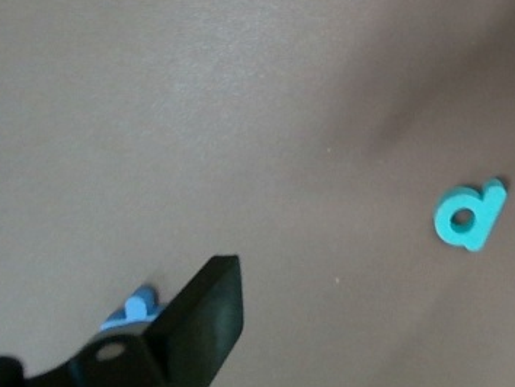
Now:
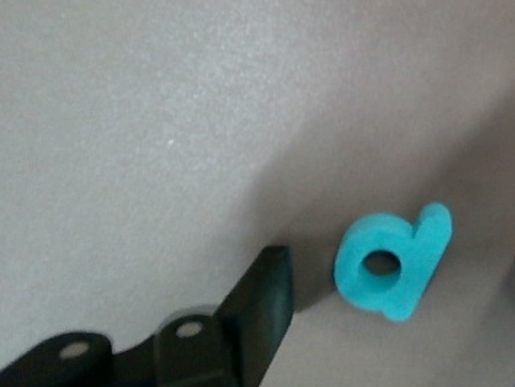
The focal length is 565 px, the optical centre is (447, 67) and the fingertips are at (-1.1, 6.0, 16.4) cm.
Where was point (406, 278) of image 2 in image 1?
[478, 224]
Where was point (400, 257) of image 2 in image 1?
[474, 211]
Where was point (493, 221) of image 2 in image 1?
out of view
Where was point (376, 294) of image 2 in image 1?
[460, 235]
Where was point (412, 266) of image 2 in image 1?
[482, 217]
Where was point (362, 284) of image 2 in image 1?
[452, 229]
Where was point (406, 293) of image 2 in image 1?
[479, 233]
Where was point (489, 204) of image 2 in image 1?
out of view
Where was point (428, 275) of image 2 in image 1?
[492, 222]
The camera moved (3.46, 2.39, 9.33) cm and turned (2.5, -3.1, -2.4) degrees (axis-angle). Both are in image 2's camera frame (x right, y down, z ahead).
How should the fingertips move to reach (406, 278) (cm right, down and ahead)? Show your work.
In image 1: (478, 224)
Lens distortion: small
Corrected for the turn = (478, 224) rotated by (-2.5, 3.1, 2.4) degrees = (502, 253)
Disparity in x = 502 - 406 = 96 px
Pixels from centre = 502 - 447 = 55 px
Depth = (focal length × move right - pixels from centre × move ahead) / disparity = (565 × 3.46 - 55 × 9.33) / 96 = (1954.9 - 513.15) / 96 = 1441.75 / 96 = 15.0 cm
Right of the camera = (x - centre x) × depth / focal length = (406 - 447) × 15.0 / 565 = -1.1 cm
Down from the camera = (y - centre y) × depth / focal length = (278 - 67) × 15.0 / 565 = 5.6 cm
From the fingertips = (right, down, depth) - fingertips = (-1.1, 5.6, 15.0) - (-1.1, 6.0, 16.4) = (0.0, -0.4, -1.4) cm
Would closing now pinch that exact spot? yes
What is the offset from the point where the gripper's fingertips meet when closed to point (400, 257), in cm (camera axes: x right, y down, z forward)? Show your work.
In image 1: (474, 211)
Lens distortion: small
Corrected for the turn = (474, 211) rotated by (-2.5, 3.1, 2.4) degrees = (499, 240)
Disparity in x = 499 - 400 = 99 px
Pixels from centre = 499 - 447 = 52 px
Depth = (focal length × move right - pixels from centre × move ahead) / disparity = (565 × 3.46 - 52 × 9.33) / 99 = (1954.9 - 485.16) / 99 = 1469.74 / 99 = 14.8 cm
Right of the camera = (x - centre x) × depth / focal length = (400 - 447) × 14.8 / 565 = -1.2 cm
Down from the camera = (y - centre y) × depth / focal length = (257 - 67) × 14.8 / 565 = 5.0 cm
From the fingertips = (right, down, depth) - fingertips = (-1.2, 5.0, 14.8) - (-1.1, 6.0, 16.4) = (-0.1, -1.0, -1.6) cm
Would closing now pinch that exact spot? maybe
